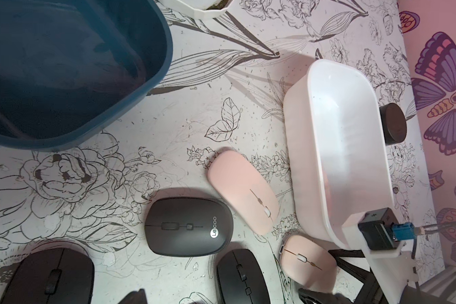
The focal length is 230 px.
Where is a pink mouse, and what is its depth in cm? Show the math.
Location: (238, 180)
Edge pixels: (216, 157), (274, 222)
Size in the image = sqrt((274 - 216)^2 + (222 - 157)^2) = 87 px
True size ≈ 10.8 cm
Distance from the camera = focal length * true size / size in the image = 230 * 10.8 / 87 = 28.6 cm
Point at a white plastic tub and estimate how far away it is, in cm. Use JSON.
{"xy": [332, 110], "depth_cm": 39.7}
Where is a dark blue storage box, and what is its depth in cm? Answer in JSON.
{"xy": [47, 54], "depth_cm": 21.2}
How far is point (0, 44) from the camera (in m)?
0.196
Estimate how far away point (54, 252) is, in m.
0.185
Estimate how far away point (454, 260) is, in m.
0.576
